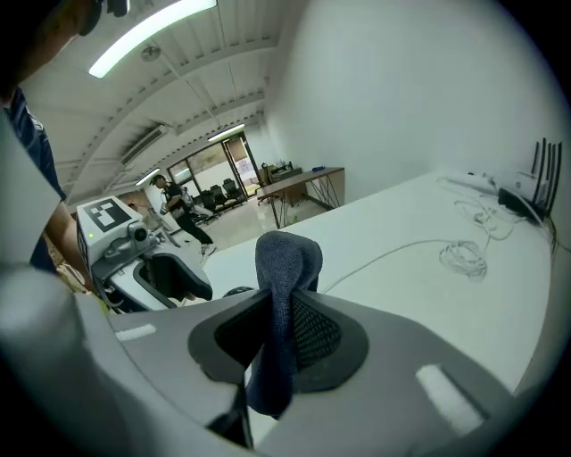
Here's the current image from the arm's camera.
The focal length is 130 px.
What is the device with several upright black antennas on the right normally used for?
Providing a wireless network connection
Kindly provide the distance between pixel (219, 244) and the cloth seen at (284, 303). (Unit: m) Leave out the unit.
2.51
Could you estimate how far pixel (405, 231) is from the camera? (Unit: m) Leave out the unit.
0.25
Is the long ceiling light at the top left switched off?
No, it's on
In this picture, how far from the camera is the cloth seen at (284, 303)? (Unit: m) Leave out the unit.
0.10
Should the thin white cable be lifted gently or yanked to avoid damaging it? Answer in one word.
Gently
